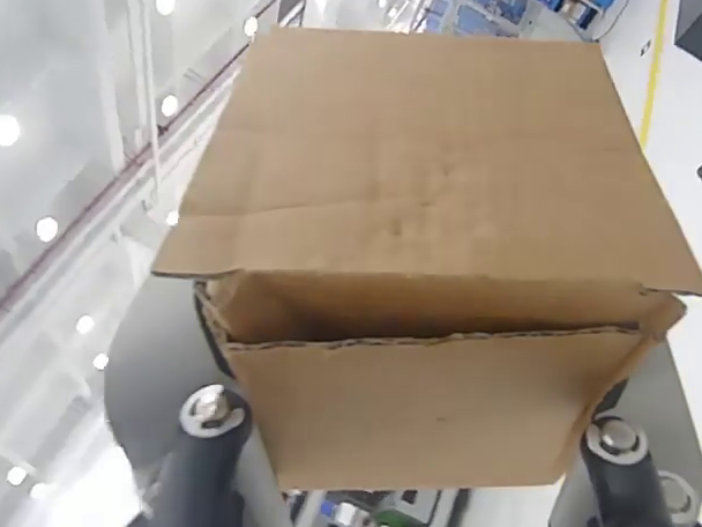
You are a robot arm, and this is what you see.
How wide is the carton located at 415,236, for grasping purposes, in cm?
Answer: 8.6cm
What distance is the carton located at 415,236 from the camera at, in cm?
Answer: 8.9cm
